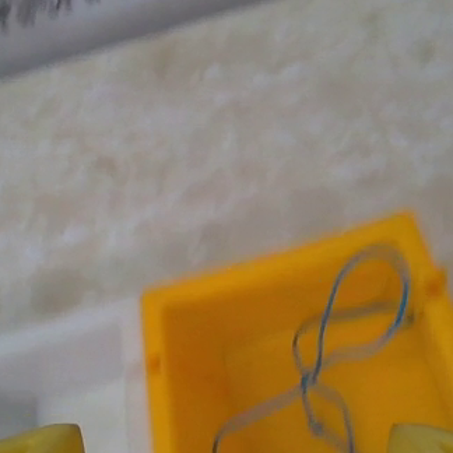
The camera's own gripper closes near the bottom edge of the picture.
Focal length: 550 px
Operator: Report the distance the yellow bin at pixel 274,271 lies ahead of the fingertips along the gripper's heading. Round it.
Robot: Around 13 centimetres.
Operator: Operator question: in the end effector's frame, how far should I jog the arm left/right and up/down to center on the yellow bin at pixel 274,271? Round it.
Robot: Right 2 centimetres, down 4 centimetres.
